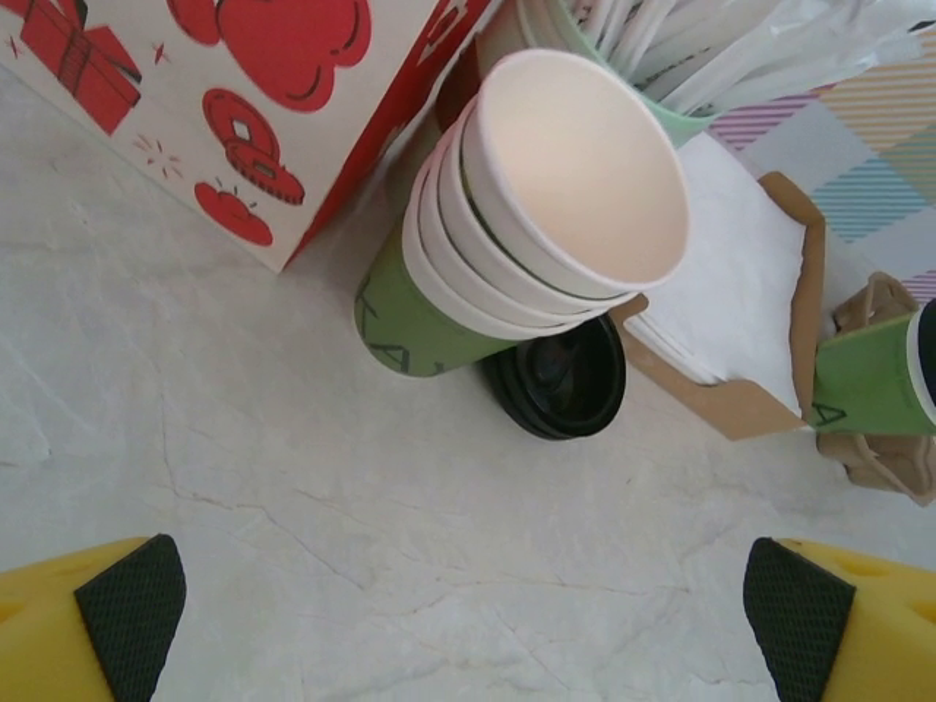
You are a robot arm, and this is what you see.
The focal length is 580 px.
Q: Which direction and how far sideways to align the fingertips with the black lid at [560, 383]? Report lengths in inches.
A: 2.3 in right
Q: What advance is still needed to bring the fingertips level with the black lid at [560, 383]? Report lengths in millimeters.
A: ~222 mm
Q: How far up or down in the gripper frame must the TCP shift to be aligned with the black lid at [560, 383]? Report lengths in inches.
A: 3.5 in down
